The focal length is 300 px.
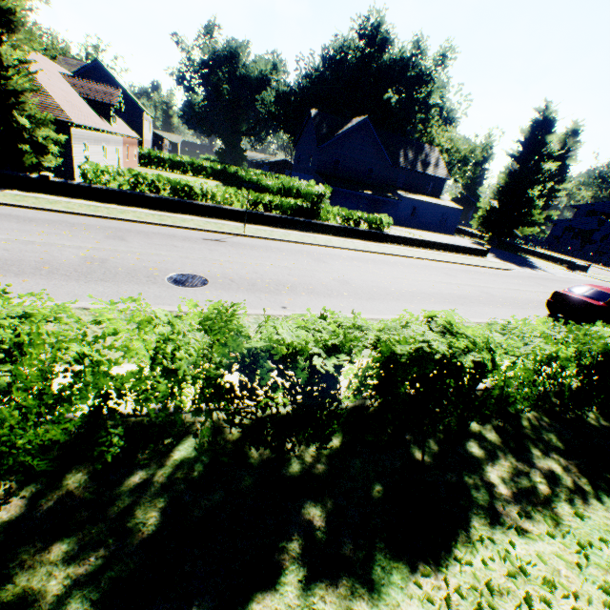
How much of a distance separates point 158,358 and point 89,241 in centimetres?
950

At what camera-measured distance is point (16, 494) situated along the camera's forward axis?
2768 mm

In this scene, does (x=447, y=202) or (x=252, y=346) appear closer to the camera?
(x=252, y=346)

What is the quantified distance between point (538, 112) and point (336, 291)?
4067 cm

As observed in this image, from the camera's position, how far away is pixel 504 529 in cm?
372

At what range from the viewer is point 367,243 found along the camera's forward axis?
20.5 meters

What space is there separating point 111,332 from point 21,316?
0.80 meters

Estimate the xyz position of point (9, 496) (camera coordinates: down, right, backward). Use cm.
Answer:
(188, -291, -299)

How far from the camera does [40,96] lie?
55.7 ft

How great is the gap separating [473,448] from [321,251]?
12349 mm

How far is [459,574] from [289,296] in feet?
23.3

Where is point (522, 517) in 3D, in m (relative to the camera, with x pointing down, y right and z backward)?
(2.73, 2.81, -3.93)

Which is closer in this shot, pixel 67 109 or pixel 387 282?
pixel 387 282

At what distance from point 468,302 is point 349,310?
6379mm

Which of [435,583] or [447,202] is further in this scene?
[447,202]

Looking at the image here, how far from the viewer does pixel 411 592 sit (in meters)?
2.93

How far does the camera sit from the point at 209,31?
2527 inches

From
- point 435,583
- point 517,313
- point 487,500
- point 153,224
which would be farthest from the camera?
point 153,224

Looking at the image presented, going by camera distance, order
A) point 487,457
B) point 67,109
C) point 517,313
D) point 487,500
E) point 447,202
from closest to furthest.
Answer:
point 487,500 < point 487,457 < point 517,313 < point 67,109 < point 447,202

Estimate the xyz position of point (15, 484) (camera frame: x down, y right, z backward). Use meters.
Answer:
(1.82, -2.94, -3.10)

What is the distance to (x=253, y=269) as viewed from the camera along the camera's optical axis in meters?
10.9

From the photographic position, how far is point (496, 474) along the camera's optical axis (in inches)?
177

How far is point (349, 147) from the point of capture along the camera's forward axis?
38125 mm
